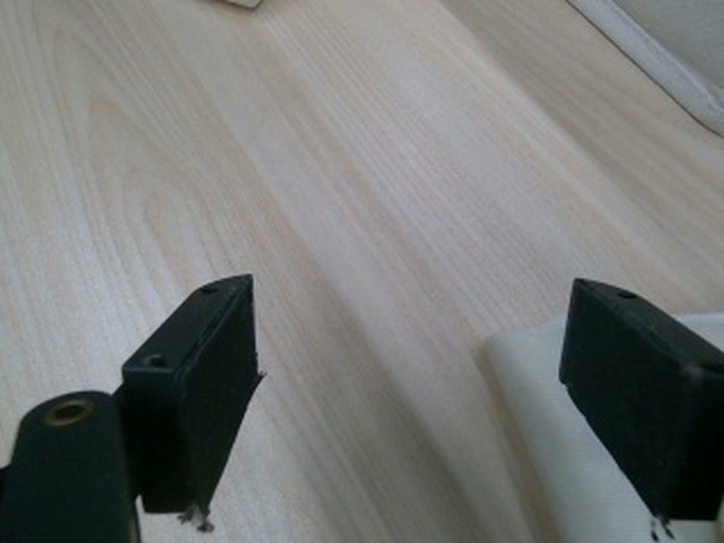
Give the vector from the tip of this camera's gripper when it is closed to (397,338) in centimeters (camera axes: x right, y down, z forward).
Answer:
(0.1, 1.3, 3.0)

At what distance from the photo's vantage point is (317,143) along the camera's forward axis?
16.8 cm

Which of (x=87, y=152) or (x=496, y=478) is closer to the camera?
(x=496, y=478)

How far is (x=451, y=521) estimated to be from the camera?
124 mm

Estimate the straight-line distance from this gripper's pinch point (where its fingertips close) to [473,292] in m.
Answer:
0.041

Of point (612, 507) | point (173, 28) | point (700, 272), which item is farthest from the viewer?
point (173, 28)

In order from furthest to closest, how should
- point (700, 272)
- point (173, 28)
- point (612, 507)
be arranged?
point (173, 28), point (700, 272), point (612, 507)

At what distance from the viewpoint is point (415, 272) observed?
14.9 centimetres

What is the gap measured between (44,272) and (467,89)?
0.507ft

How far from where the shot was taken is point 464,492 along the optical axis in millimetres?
126

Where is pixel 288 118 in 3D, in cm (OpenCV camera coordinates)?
(-2.6, -5.4, 17.3)

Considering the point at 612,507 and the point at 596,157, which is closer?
the point at 612,507

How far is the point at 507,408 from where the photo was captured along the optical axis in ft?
0.436

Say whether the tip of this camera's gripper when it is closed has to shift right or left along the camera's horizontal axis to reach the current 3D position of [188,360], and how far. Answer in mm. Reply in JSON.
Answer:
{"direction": "left", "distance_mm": 32}

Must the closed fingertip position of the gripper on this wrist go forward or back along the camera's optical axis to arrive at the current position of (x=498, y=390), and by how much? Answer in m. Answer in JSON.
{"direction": "forward", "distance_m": 0.022}

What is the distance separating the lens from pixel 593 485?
0.123m

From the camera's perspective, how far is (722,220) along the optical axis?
14.7cm

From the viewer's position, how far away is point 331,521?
126 millimetres

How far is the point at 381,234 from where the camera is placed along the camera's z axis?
6.07 inches

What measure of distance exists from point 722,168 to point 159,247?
18.0cm

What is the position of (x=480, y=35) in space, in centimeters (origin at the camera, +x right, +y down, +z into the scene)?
(4.4, -8.7, 18.0)

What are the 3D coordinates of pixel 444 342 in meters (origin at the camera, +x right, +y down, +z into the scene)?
(0.024, 0.020, 0.140)

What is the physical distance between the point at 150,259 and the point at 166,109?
59 mm

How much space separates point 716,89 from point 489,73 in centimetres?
6.9

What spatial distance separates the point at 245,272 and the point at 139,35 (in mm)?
115

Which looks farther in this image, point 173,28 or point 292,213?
point 173,28
